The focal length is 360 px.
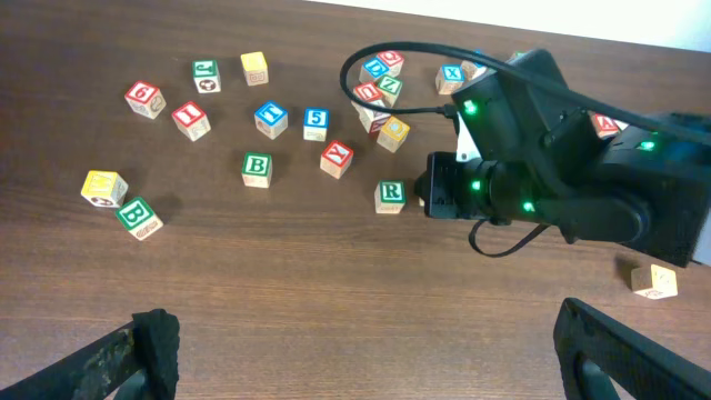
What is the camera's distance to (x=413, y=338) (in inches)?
15.52

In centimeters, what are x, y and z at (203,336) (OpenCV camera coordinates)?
(-15.6, 13.9, 36.7)

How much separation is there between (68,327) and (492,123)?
43.3cm

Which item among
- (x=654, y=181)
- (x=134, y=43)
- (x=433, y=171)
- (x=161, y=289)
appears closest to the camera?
(x=654, y=181)

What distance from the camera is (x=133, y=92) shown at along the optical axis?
443mm

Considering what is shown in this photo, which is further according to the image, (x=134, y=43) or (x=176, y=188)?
(x=134, y=43)

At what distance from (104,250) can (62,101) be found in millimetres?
221

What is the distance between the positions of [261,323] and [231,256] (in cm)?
8.3

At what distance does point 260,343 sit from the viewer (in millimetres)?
372

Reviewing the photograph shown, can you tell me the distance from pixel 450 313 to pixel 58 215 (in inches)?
17.91

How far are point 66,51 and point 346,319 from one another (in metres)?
0.524

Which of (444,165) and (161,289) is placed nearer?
(444,165)

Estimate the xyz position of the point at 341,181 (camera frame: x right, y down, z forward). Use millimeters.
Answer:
(-19, -24, 465)

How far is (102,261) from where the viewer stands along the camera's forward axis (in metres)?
0.384

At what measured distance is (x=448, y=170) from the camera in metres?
0.350

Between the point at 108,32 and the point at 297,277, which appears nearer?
the point at 297,277

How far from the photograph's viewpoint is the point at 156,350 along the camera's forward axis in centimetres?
8.3

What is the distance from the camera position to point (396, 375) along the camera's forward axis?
1.234ft

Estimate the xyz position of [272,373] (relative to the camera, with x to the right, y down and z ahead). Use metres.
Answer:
(-0.084, 0.175, 0.361)

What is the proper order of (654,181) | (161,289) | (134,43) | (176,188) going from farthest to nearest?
1. (134,43)
2. (176,188)
3. (161,289)
4. (654,181)

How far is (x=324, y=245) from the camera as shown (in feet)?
1.397

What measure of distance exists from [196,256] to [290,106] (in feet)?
0.777

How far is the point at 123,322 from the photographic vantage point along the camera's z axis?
1.188ft
